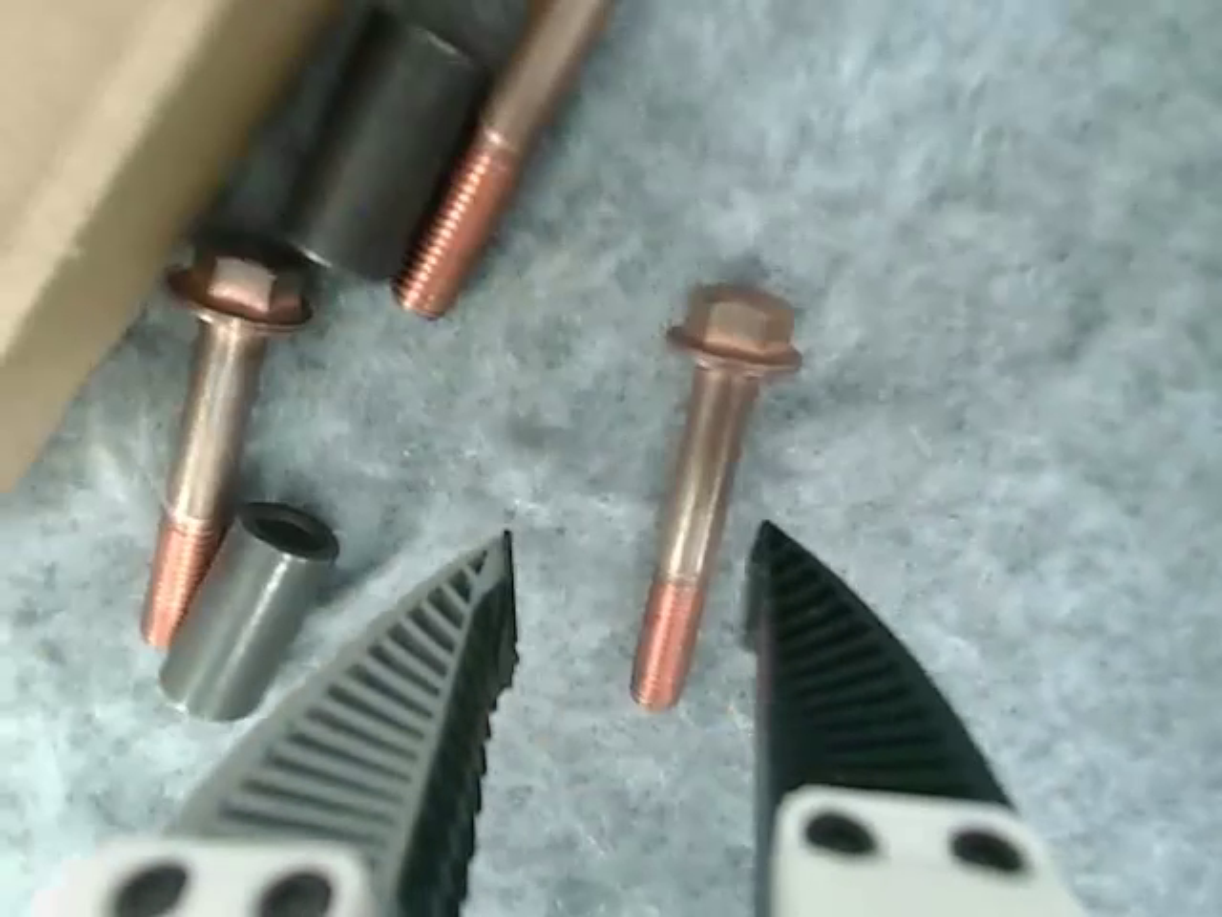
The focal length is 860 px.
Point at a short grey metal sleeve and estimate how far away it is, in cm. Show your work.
Pixel: (239, 629)
Edges: (194, 716), (299, 512)
Span in the image = √((299 - 194)² + (716 - 512)²) = 229 px
Physical span ≈ 3.8 cm
Depth = focal length · physical span / span in the image = 860 · 3.8 / 229 = 14.3 cm
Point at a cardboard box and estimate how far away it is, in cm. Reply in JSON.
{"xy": [134, 100], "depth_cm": 9.2}
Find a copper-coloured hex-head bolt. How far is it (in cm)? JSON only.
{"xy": [736, 333], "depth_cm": 12.8}
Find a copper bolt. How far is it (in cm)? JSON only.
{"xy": [461, 237], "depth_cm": 12.8}
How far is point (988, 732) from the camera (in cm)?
16.0
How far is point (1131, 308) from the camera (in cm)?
13.7
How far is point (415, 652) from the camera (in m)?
0.102
